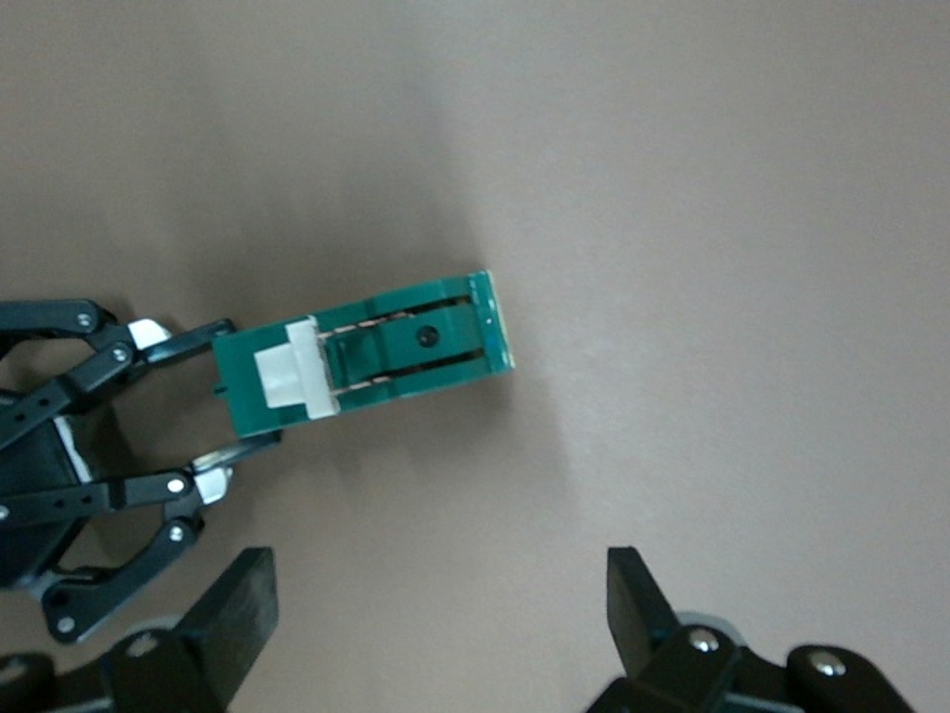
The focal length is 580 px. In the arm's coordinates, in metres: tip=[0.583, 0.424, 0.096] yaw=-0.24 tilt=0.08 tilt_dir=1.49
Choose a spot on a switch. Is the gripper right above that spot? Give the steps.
Switch: pixel (371, 358)
Spot straight below the gripper: (456, 477)
Gap right in the image ~ -0.033 m
Gap up in the image ~ 0.058 m
Image right, in the arm's axes = (cos(yaw), sin(yaw)) = (cos(-0.24), sin(-0.24)) = (0.971, -0.238)
Image up, in the arm's axes = (-sin(yaw), cos(yaw)) = (0.238, 0.971)
Move = gap right * image right + gap up * image up = -0.033 * (0.971, -0.238) + 0.058 * (0.238, 0.971) = (-0.018, 0.064) m
Target = tip + move = (0.583, 0.424) + (-0.018, 0.064) = (0.565, 0.488) m
Length of the move = sqrt((-0.018)**2 + 0.064**2) = 0.066 m
Lined up (within 0.02 m)? 0.066 >= 0.02, so no
